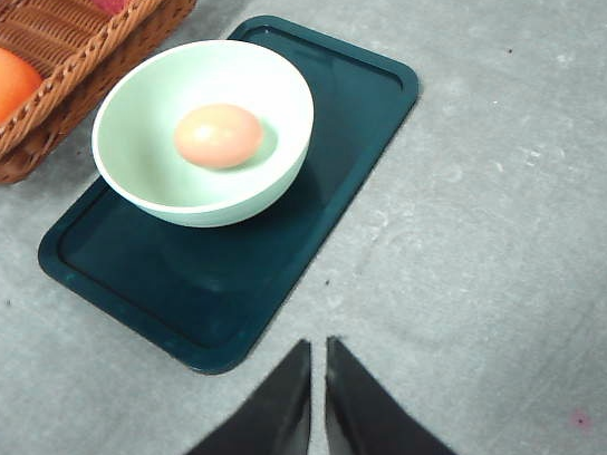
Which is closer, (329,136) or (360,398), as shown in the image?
(360,398)

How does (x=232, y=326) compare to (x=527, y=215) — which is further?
(x=527, y=215)

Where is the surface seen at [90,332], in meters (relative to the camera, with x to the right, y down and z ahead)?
(-0.131, 0.065, 0.315)

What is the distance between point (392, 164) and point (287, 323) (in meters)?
0.135

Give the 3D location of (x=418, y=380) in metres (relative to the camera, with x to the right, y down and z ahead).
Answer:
(0.066, 0.087, 0.284)

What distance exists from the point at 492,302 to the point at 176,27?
0.340m

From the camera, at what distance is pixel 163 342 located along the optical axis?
11.84 inches

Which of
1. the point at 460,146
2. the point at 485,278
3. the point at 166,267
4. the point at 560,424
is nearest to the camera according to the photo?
the point at 560,424

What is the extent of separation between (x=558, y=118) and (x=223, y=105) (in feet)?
0.778

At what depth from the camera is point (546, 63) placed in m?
0.387

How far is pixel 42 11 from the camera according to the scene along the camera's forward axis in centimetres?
45.6

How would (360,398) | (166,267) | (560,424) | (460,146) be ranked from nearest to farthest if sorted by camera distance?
(360,398)
(560,424)
(166,267)
(460,146)

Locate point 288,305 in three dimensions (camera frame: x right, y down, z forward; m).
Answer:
(-0.009, 0.048, 0.313)

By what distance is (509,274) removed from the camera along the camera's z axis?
12.16 inches

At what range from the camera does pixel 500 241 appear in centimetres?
32.0

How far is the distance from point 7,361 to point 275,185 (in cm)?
19.5

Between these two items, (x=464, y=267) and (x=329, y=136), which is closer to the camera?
(x=464, y=267)

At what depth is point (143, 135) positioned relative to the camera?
338mm

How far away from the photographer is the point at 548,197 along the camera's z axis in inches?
13.05

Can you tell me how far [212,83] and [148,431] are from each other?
0.226 meters

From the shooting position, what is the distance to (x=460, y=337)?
0.963 feet

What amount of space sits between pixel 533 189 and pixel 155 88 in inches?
10.30

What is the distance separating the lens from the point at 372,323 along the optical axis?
302 millimetres
